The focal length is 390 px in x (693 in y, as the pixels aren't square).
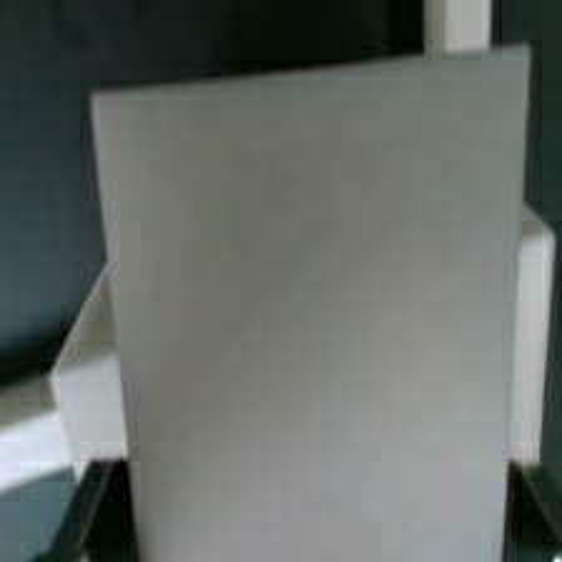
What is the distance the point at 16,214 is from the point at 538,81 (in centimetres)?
29.3

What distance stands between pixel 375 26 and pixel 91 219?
0.552ft

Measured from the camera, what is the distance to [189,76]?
211 millimetres

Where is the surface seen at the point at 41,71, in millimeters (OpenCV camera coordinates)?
(-128, -61, 209)

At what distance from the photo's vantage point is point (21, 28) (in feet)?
0.669

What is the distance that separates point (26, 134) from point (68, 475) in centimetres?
12.8

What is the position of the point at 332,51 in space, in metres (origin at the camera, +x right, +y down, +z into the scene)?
(0.025, -0.067, 0.209)

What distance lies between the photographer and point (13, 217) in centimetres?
22.6

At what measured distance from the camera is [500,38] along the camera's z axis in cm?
20.9

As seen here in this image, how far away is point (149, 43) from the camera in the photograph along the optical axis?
20.7cm

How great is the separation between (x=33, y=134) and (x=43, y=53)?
0.026 m

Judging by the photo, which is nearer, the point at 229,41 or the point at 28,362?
the point at 229,41

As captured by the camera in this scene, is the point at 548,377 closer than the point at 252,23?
No

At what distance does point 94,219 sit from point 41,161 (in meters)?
0.032

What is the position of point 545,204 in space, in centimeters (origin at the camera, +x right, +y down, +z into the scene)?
(15.2, -2.4, 23.1)

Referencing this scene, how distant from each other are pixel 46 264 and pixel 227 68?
4.95 inches

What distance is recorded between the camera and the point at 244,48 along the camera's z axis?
0.208m

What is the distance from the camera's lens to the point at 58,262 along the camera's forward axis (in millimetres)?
233

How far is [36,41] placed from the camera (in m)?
0.206

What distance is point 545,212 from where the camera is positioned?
0.762 feet
